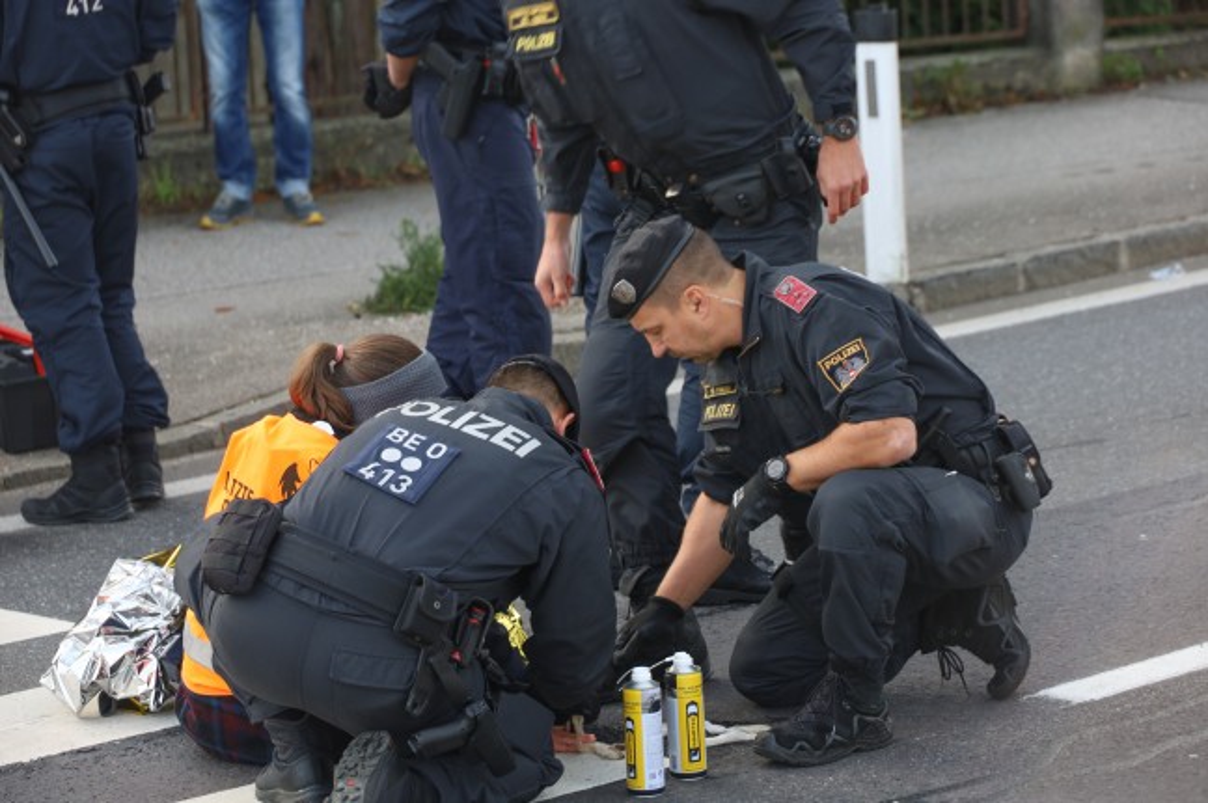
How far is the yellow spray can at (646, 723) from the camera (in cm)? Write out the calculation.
Endpoints: (641, 666), (646, 796)
Actual size ≈ 25.6 cm
Apparent size = sqrt((646 - 641)^2 + (796 - 666)^2) = 130 px
Focal length ≈ 4620 px
Depth = focal length * actual size / apparent size = 4620 * 25.6 / 130 = 909.8 cm
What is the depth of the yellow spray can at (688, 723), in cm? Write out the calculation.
Endpoints: (681, 651), (688, 779)
Actual size ≈ 25.9 cm
Apparent size = sqrt((688 - 681)^2 + (779 - 651)^2) = 128 px
Depth = focal length * actual size / apparent size = 4620 * 25.9 / 128 = 934.8 cm
